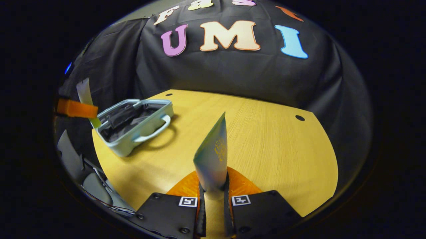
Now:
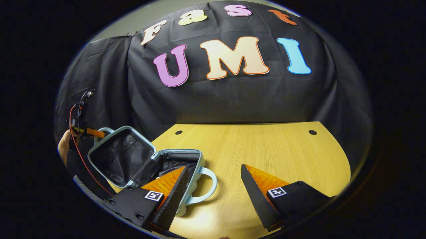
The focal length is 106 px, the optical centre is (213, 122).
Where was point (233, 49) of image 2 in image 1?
[228, 29]
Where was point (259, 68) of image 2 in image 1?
[249, 45]
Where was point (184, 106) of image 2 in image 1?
[178, 73]
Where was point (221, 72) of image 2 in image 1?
[213, 45]
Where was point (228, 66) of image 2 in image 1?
[220, 41]
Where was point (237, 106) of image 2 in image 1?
[224, 77]
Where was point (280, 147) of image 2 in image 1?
[252, 117]
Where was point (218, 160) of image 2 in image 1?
[186, 115]
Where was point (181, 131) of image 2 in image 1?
[171, 94]
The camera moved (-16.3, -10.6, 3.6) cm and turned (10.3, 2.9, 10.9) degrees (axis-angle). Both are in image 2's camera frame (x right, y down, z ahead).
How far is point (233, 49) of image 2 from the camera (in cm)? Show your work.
Same point in image 1: (228, 29)
Lens distortion: too large to triangulate
Depth ≈ 47.6 cm
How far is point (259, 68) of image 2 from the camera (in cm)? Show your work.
Same point in image 1: (249, 45)
Lens distortion: too large to triangulate
Depth ≈ 49.3 cm
